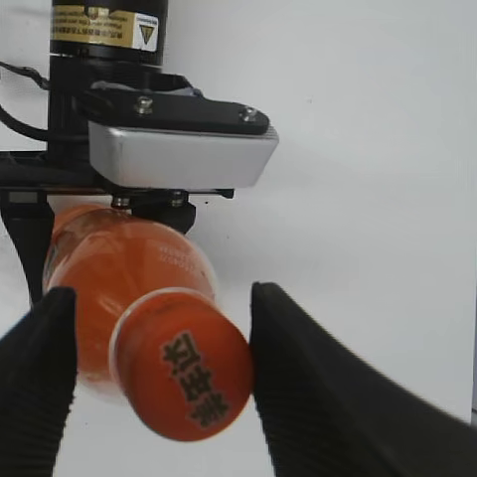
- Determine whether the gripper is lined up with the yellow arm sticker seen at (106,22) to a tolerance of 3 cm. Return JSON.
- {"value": false}
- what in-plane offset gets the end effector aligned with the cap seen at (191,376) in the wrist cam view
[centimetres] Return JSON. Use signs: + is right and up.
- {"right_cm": 0.5, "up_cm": 0.0}
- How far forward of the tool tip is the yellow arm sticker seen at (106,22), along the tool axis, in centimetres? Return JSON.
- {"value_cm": 12.9}
